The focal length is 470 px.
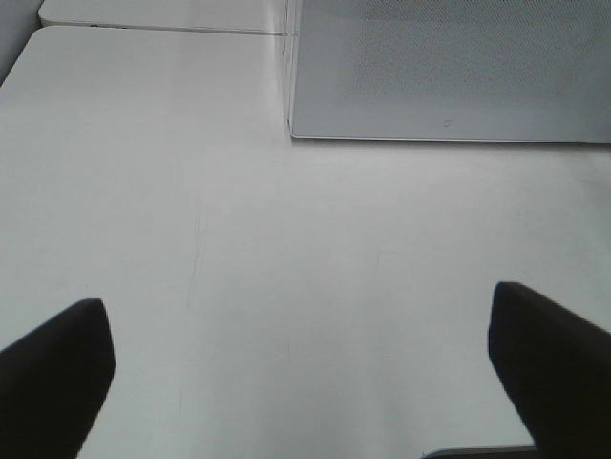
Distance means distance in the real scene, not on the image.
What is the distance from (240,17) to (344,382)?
0.59 meters

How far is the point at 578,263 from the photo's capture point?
483mm

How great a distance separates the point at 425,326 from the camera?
42.5cm

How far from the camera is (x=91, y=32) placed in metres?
0.70

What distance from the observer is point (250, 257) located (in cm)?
45.9

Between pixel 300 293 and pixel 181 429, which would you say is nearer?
pixel 181 429

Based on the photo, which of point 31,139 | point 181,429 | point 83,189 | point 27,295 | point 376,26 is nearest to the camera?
point 181,429

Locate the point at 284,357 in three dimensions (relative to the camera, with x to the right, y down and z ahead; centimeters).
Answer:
(-1.6, 12.5, 39.7)

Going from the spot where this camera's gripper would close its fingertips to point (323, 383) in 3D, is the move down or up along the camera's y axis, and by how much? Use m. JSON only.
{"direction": "down", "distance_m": 0.111}

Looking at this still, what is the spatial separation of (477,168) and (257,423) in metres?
0.38

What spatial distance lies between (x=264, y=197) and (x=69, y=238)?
196 mm

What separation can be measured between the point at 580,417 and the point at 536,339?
1.7 cm

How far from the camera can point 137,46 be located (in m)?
0.68

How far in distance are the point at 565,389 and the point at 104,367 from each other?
10.3cm

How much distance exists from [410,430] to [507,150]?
0.37 metres

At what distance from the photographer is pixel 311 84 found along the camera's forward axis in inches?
19.65

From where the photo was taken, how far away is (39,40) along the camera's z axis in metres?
0.68

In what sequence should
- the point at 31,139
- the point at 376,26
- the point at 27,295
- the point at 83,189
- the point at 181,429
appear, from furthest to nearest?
the point at 31,139 → the point at 83,189 → the point at 376,26 → the point at 27,295 → the point at 181,429

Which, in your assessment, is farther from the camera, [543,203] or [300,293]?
[543,203]

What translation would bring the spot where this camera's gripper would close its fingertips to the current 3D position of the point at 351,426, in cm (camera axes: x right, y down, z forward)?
(3.7, 13.6, 24.4)

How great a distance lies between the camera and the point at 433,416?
0.38m

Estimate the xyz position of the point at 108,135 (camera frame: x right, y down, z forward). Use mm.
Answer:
(-229, -86, 557)

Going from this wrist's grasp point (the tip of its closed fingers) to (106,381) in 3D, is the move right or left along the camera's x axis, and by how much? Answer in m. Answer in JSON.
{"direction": "left", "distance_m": 0.049}

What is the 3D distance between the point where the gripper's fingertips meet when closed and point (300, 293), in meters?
0.32

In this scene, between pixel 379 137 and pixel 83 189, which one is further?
pixel 379 137

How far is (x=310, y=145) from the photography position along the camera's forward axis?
1.867ft

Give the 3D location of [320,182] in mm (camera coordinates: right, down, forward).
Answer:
(19, -30, 532)
